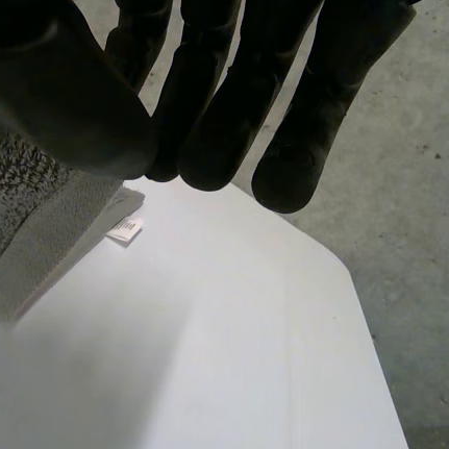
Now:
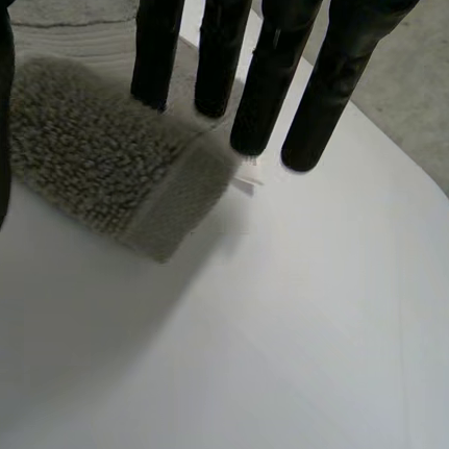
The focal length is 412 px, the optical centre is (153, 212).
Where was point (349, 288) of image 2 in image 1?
[242, 404]
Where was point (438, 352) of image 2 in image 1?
[328, 438]
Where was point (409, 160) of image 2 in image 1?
[307, 239]
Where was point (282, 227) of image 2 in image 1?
[180, 365]
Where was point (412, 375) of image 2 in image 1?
out of view
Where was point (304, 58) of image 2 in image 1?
hidden
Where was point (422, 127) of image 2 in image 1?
[310, 209]
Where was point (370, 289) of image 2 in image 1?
[262, 397]
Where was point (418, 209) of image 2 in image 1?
[313, 292]
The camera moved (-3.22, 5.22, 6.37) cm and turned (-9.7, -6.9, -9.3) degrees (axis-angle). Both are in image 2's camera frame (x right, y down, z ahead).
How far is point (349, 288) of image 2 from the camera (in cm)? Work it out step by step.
Same point in image 1: (242, 404)
Lens distortion: small
Without the rotation = (242, 404) rotated by (9.7, 6.9, 9.3) degrees = (262, 344)
Parallax in x = 262 - 349 = -87 px
Pixels from centre = 262 - 153 = 109 px
Depth = (focal length * move right - pixels from centre * move ahead) / parallax = (412 * (-3.22) - 109 * 6.37) / (-87) = (-1326.64 - 694.33) / (-87) = -2020.97 / (-87) = 23.2 cm
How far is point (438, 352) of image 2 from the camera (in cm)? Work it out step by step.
Same point in image 1: (328, 438)
Lens distortion: small
Without the rotation = (328, 438) rotated by (9.7, 6.9, 9.3) degrees = (339, 391)
Parallax in x = 339 - 438 = -99 px
Pixels from centre = 339 - 153 = 186 px
Depth = (focal length * move right - pixels from centre * move ahead) / parallax = (412 * (-3.22) - 186 * 6.37) / (-99) = (-1326.64 - 1184.82) / (-99) = -2511.46 / (-99) = 25.4 cm
